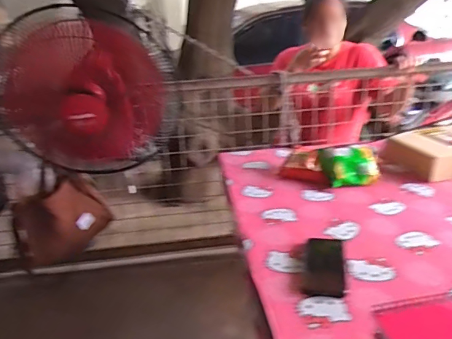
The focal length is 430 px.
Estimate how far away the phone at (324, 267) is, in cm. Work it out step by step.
Opposite edges: (324, 238), (324, 296)
Physical size across the line of sight ≈ 10.7 cm
Apparent size = 296 - 238 = 58 px
Distance from the camera = focal length * physical size / apparent size = 430 * 10.7 / 58 = 79.3 cm
